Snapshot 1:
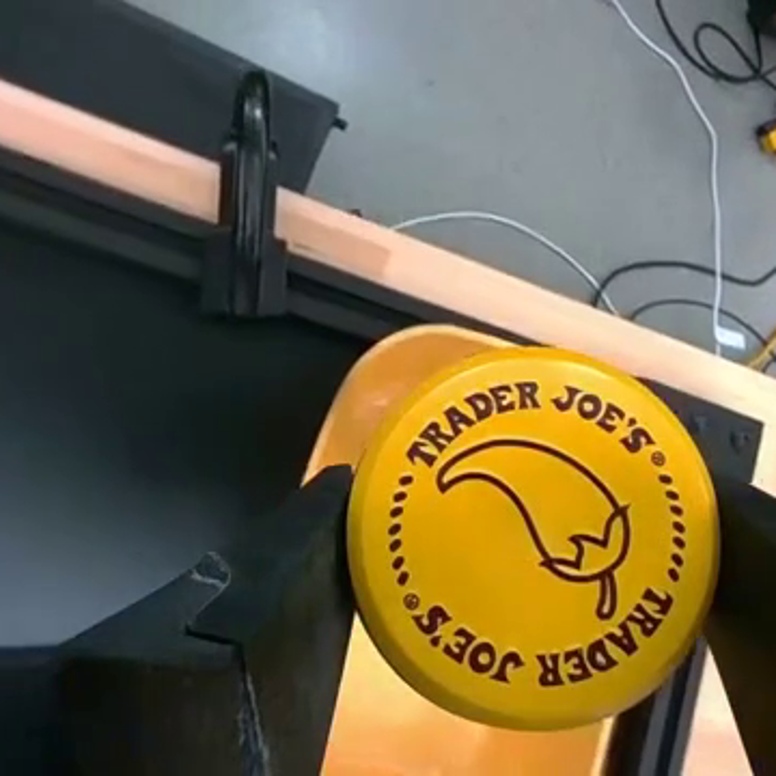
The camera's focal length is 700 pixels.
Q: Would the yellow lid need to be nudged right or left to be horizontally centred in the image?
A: Left.
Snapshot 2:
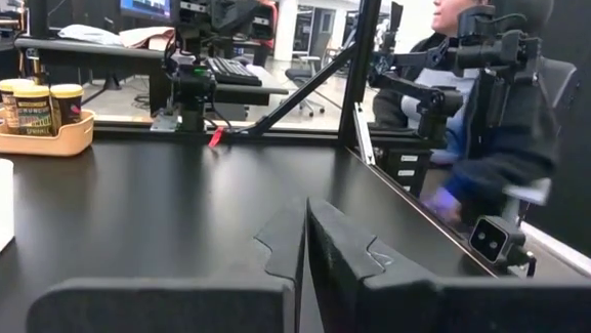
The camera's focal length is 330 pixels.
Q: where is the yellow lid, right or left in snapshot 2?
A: Left.
